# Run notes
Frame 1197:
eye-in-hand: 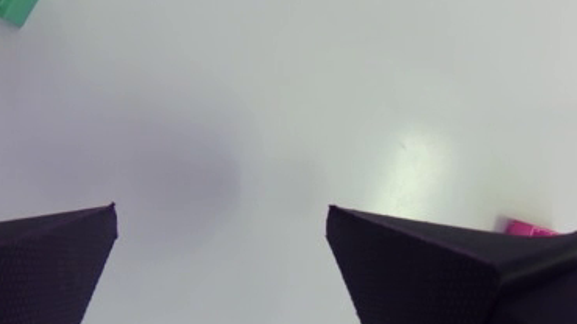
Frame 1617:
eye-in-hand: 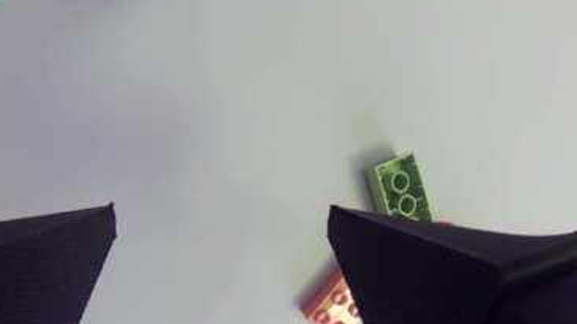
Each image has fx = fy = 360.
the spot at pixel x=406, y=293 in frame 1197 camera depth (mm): 76
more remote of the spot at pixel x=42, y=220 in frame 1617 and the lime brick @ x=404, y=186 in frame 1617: lime brick @ x=404, y=186 in frame 1617
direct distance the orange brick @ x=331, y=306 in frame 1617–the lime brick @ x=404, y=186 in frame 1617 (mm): 89
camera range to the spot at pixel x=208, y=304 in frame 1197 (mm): 168
